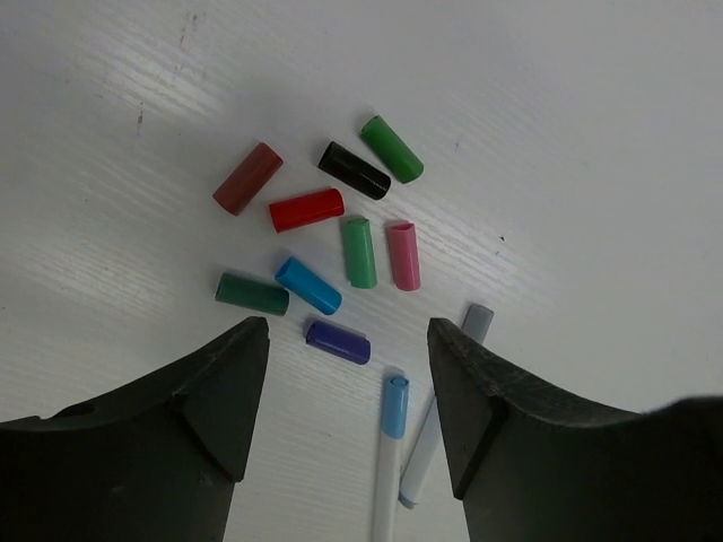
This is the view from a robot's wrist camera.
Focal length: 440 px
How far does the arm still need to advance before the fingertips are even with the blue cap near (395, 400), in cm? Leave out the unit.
1.2
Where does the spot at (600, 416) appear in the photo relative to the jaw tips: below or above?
Below.
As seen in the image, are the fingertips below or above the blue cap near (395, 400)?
Above.
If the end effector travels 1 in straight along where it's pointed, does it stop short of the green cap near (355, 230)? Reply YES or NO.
YES.
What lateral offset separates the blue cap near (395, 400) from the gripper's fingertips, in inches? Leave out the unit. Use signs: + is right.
0.9
